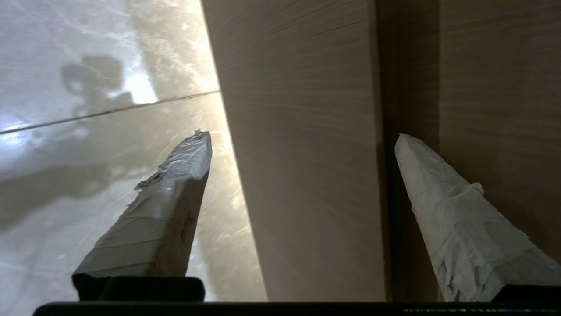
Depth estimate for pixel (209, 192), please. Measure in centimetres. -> The depth is 60.5 centimetres.
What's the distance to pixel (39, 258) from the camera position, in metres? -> About 0.484 metres from the camera.
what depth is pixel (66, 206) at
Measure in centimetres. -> About 49.2 centimetres from the camera.
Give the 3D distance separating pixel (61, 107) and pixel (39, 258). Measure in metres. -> It's about 0.263 metres.
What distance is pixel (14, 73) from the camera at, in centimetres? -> That's 43.7 centimetres.
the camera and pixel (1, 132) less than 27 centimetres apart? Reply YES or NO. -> NO
